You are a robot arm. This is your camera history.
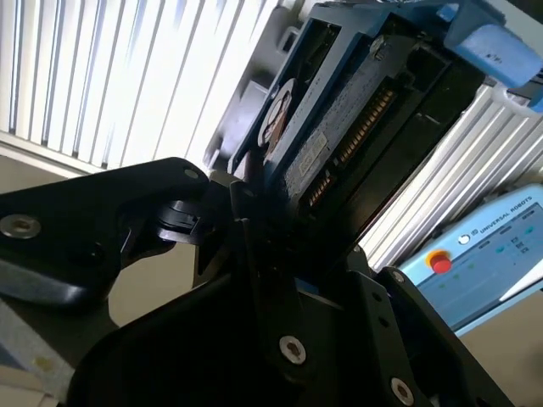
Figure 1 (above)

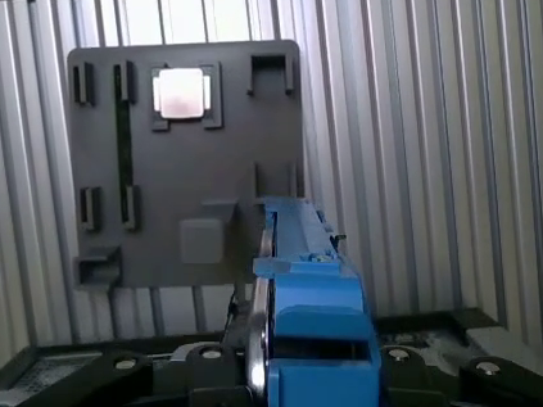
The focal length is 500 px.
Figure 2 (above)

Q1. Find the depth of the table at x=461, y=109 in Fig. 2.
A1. 45.1cm

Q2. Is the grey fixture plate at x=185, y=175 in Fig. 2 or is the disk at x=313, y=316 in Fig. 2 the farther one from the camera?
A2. the grey fixture plate

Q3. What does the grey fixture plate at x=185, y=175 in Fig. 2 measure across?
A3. 20.6cm

